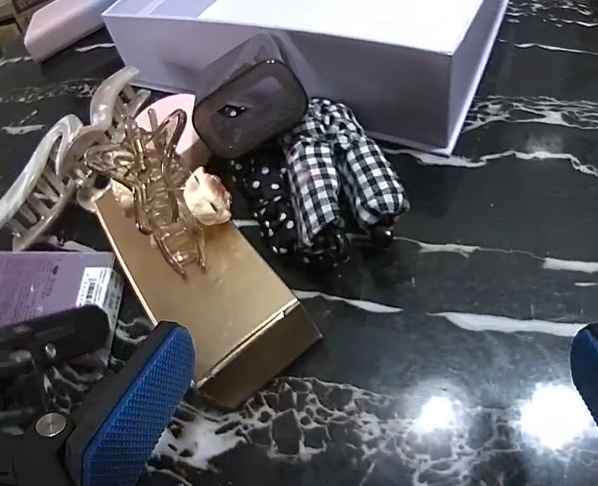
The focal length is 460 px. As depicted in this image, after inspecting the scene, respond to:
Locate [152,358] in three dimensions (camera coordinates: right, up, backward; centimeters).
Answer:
(-3.4, -2.7, -10.0)

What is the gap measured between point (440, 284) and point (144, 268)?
4.51 inches

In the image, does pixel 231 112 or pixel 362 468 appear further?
pixel 231 112

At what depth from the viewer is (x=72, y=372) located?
19.2cm

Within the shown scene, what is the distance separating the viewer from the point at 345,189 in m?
0.179

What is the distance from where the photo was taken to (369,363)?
0.547ft

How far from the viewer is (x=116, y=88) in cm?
24.1

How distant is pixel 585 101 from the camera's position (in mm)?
205

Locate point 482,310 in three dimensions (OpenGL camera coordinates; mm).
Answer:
(70, -28, -166)

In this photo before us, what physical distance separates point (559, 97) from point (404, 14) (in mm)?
119

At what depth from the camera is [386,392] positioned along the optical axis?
16.0cm

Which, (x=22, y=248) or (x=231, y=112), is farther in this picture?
(x=22, y=248)

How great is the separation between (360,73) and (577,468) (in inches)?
7.24

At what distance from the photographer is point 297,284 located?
0.191 meters

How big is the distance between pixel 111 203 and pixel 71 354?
6.6 centimetres

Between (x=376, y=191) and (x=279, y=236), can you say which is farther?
(x=279, y=236)

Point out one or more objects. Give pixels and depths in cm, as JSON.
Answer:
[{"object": "lilac box", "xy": [319, 11], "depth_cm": 28.8}, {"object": "gold clip", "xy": [170, 182], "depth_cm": 14.6}, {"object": "dark small case", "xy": [250, 119], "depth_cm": 17.1}]

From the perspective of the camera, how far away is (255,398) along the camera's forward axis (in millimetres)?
170
